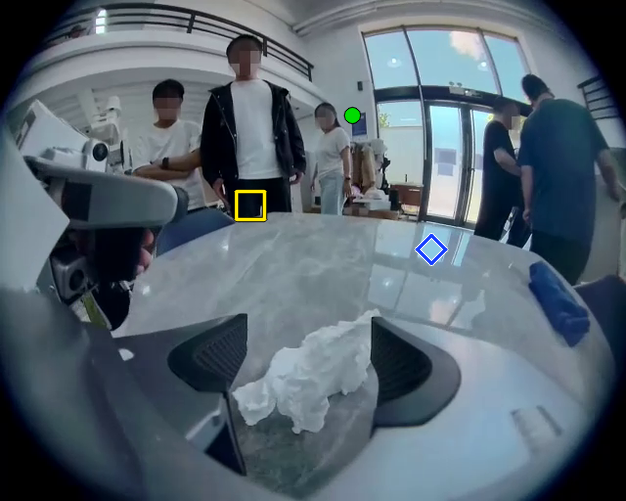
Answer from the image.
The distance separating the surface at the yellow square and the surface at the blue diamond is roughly 31.2 inches.
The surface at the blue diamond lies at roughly 11.2 inches from the camera.
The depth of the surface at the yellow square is 29.6 inches.
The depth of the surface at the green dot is 87.7 inches.
